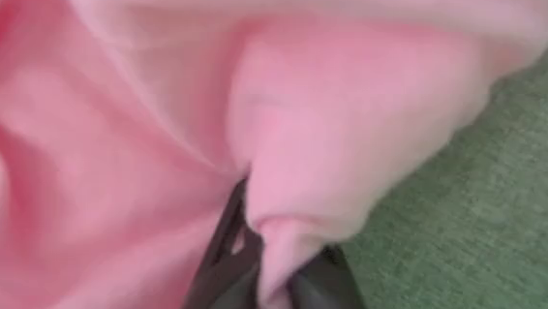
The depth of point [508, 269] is 10.4 centimeters.
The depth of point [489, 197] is 10.5 centimeters.
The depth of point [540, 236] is 10.3 centimeters.
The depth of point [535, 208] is 10.3 centimeters.
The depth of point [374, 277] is 10.9 centimeters.
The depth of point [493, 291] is 10.4 centimeters.
